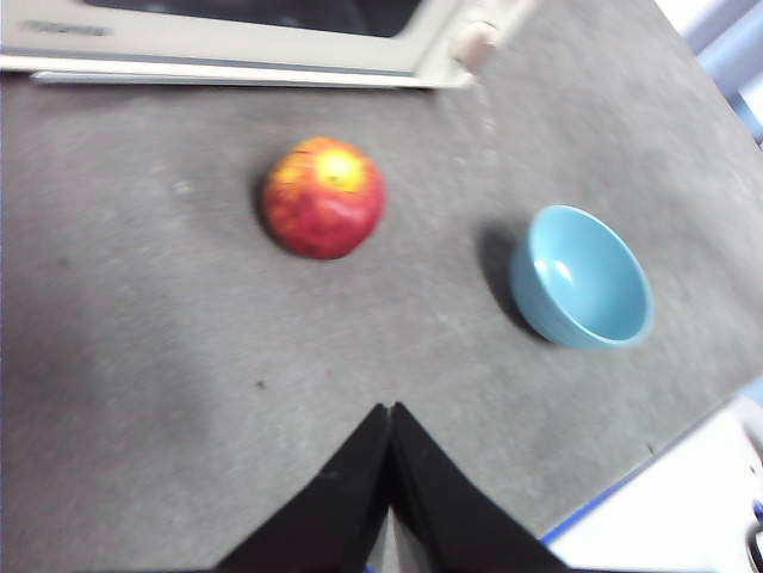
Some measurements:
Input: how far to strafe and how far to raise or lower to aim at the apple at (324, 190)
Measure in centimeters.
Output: Left: 4.0 cm, up: 1.2 cm.
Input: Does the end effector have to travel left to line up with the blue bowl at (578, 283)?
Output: No.
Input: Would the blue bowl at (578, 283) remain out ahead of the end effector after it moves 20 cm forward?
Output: Yes.
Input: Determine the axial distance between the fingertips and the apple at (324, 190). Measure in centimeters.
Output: 21.6 cm.
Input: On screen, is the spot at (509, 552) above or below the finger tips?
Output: Below.
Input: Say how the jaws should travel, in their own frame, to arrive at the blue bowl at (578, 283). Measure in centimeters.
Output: Right: 16.6 cm, down: 9.5 cm, forward: 34.8 cm.
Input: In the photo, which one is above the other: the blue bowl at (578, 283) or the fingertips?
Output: The blue bowl at (578, 283).
